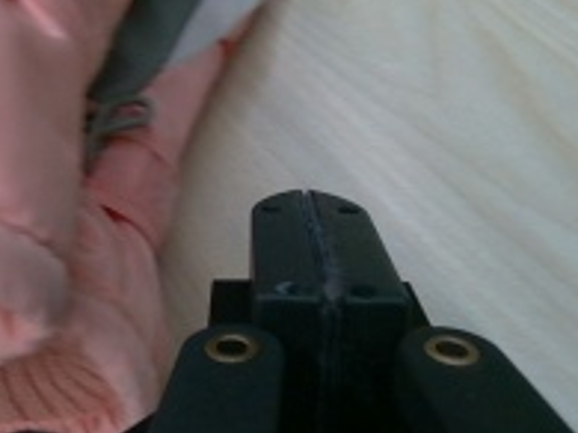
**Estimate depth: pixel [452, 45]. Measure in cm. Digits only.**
17.4

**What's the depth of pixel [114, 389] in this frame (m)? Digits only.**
0.109

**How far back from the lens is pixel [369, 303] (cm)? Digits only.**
7.5

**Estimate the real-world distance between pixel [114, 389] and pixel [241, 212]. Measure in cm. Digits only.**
5.8

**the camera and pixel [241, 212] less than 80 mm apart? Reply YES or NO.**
NO

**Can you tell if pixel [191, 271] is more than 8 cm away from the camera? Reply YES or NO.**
YES

